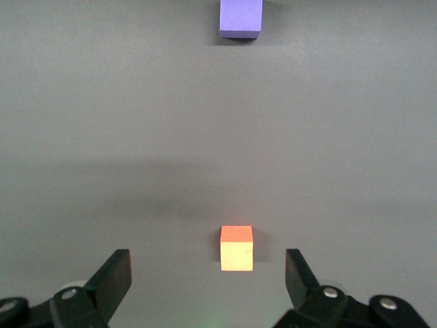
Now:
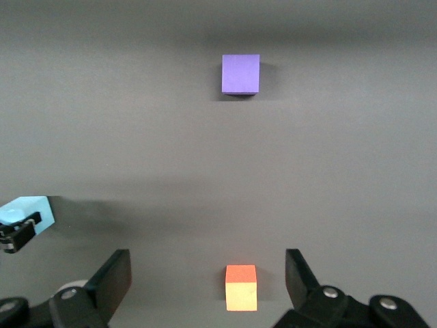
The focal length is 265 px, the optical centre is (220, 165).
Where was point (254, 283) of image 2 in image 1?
[250, 243]
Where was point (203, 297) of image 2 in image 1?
[197, 258]
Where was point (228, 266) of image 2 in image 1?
[223, 226]
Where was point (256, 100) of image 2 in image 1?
[257, 45]
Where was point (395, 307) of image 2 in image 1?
on the gripper
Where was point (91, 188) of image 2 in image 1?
[77, 143]
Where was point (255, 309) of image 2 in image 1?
[250, 269]
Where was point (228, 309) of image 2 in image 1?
[223, 269]
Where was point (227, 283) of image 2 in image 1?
[222, 244]
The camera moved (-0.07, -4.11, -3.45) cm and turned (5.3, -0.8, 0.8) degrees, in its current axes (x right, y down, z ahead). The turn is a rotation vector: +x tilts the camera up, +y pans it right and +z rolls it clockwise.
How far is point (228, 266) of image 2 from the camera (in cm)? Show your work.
Match in image 1: (223, 226)
Lens distortion: small
Corrected for the turn = (223, 226) rotated by (-5.3, 0.8, -0.8) degrees = (228, 252)
Disparity in y = 252 - 266 = -14 px
Pixels from centre = 252 - 165 = 87 px
Depth = (focal length × move down - pixels from centre × move ahead) / disparity = (265 × (-4.11) - 87 × (-3.45)) / (-14) = (-1089.15 - (-300.15)) / (-14) = -789 / (-14) = 56.4 cm
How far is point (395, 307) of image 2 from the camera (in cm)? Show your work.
Match in image 1: it moves with the camera, so can't triangulate
Depth by eye ≈ 9.4 cm
